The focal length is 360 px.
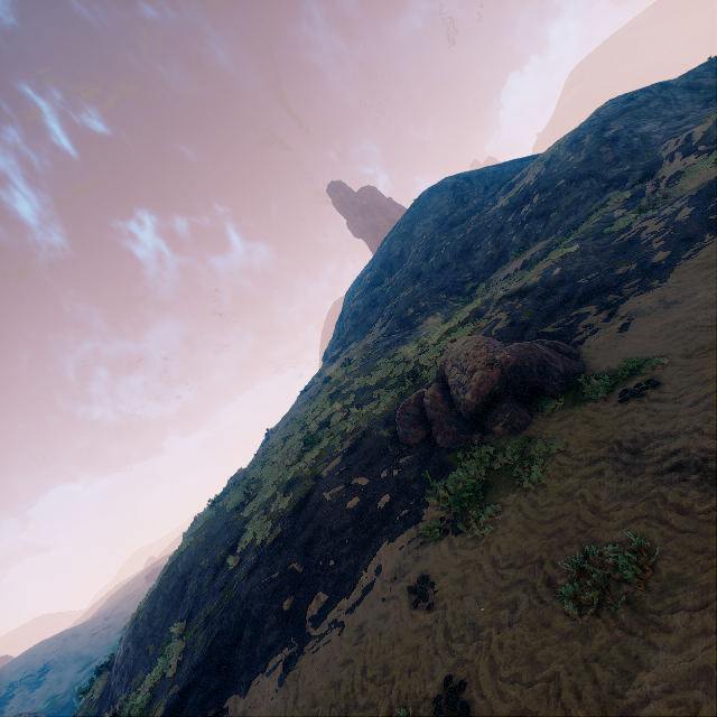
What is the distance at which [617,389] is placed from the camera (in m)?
8.17

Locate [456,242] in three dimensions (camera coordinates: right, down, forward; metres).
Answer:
(8.81, -10.42, 32.22)

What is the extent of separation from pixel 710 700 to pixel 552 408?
710cm

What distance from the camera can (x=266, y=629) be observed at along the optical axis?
381 inches

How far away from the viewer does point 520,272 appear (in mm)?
20609

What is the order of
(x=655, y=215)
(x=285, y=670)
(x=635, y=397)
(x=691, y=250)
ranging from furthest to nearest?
(x=655, y=215), (x=691, y=250), (x=285, y=670), (x=635, y=397)

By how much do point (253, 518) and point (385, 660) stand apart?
9.28 m

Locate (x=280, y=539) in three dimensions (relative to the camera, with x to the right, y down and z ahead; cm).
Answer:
(-255, 593, 1174)

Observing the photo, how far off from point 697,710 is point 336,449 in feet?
39.4

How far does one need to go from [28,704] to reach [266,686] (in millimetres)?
79323

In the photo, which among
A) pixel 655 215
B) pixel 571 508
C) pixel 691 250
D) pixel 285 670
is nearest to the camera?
pixel 571 508

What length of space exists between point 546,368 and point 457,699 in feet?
25.2

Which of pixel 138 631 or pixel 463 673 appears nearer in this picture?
pixel 463 673

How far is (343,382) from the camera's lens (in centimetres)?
2219

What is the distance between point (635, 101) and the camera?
26500mm

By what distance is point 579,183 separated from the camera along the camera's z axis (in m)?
22.9

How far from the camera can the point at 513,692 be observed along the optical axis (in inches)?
161

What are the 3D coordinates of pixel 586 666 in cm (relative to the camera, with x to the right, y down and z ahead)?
(239, 323, 377)

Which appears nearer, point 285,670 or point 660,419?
point 660,419

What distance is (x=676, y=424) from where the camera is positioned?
6.01 m

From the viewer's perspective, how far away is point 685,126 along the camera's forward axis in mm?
20281

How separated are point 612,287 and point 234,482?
768 inches

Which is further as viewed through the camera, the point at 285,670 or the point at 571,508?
the point at 285,670
